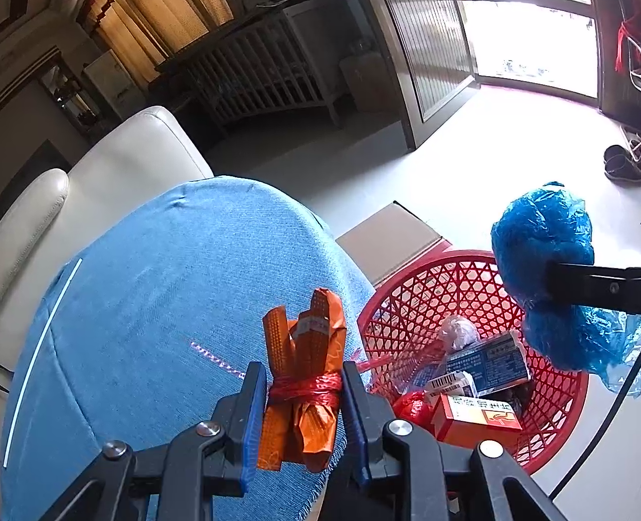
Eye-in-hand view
**What distance separates pixel (247, 91) from the camera? [cm] Use a full sentence.**
The camera is separated from pixel (247, 91) by 191.9 centimeters.

**Estimate depth: pixel (189, 420). [cm] Use a full sentence.**
From the viewpoint of this photo, pixel (189, 420) is 23.3 centimeters away.

**What is the distance between the camera and pixel (423, 139)? [cm] Use a full sentence.**
The distance between the lens and pixel (423, 139) is 139.3 centimeters.

